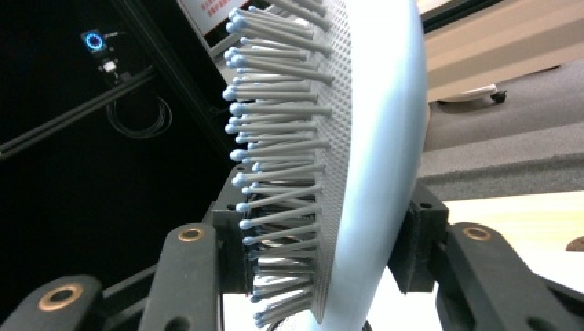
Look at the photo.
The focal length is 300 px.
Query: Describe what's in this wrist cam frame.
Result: A light blue hairbrush with grey, ball-tipped bristles is close to the camera, between two dark gripper fingers. Behind it on the left is a black backdrop with a small device showing a glowing blue ring and a coiled cable. On the right there's a pale wood-toned surface and grey carpet-like flooring.
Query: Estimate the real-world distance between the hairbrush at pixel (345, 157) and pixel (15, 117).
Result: Roughly 1.366m
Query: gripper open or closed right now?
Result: It's partly open, with the fingers apart on either side of the brush.
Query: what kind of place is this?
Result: Indoors, looks like a workspace or lab.
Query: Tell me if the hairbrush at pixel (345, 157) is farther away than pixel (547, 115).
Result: No
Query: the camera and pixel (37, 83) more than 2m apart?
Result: No
